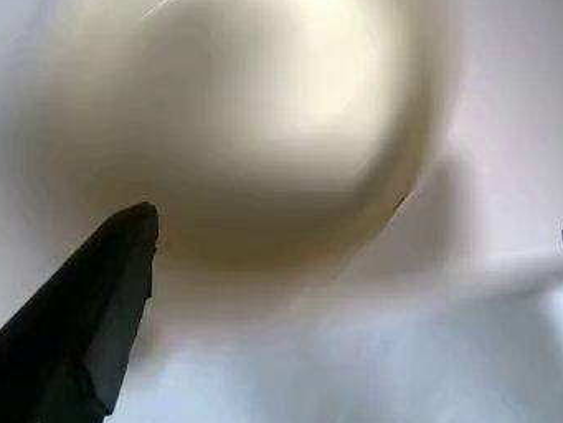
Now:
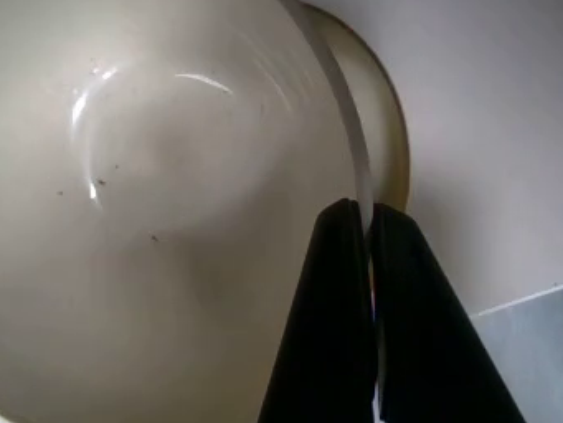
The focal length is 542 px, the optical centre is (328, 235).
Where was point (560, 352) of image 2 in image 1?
[446, 354]
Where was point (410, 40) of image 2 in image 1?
out of view
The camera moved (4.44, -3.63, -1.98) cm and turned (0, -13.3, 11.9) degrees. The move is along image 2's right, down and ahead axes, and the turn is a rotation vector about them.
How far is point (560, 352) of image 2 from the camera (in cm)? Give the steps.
Same point in image 1: (446, 354)
Lens distortion: small
Without the rotation = (446, 354) rotated by (0, 13.3, -11.9) degrees = (612, 321)
Parallax in x = 612 - 560 = 52 px
Pixels from centre = 612 - 328 = 284 px
Depth = (focal length * move right - pixels from centre * move ahead) / parallax = (542 * 4.44 - 284 * (-1.98)) / 52 = (2406.48 - (-562.32)) / 52 = 2968.8 / 52 = 57.1 cm
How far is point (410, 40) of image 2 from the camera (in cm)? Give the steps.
Same point in image 1: out of view, so can't triangulate
Depth by eye ≈ 20.8 cm
